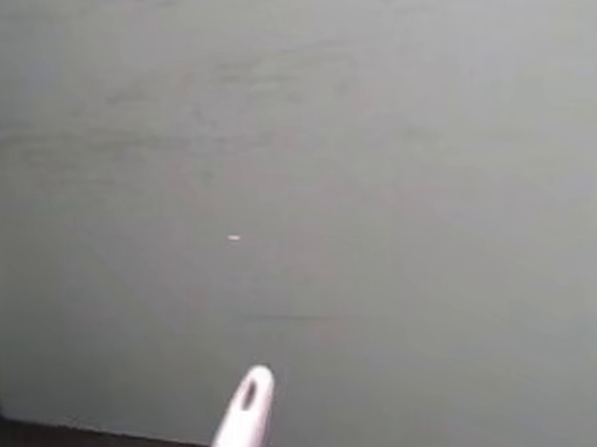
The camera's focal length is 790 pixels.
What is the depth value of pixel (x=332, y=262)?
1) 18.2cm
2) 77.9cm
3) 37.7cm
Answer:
2)
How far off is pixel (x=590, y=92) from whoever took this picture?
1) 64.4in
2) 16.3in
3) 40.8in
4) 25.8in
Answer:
4)
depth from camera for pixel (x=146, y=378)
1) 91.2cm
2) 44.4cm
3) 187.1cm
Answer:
1)
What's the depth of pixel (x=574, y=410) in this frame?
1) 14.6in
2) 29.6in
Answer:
2)
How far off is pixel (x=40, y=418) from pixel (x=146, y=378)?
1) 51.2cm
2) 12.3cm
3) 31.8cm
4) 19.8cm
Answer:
4)
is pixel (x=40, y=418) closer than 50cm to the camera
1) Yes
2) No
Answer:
2)
